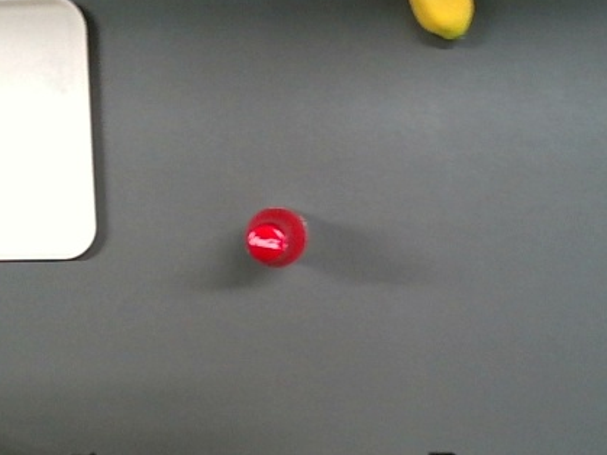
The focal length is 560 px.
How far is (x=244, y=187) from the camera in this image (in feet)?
1.911

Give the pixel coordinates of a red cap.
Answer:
(274, 236)

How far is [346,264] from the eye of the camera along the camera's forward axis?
0.583 m

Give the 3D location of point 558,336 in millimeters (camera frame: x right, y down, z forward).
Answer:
(267, 115, 580)

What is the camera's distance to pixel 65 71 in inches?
22.89

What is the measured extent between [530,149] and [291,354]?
0.323 meters

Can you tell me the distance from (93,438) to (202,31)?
17.64 inches

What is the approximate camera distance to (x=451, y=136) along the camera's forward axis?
0.580 meters

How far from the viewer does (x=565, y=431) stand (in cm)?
58.1

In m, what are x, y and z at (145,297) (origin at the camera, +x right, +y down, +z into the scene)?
(-0.168, 0.075, 0.585)

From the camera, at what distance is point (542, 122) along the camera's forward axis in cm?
57.8

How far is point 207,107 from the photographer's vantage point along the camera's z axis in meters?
0.582

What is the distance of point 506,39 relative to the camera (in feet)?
1.894

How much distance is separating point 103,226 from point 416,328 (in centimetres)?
34.6

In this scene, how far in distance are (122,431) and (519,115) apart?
21.03 inches
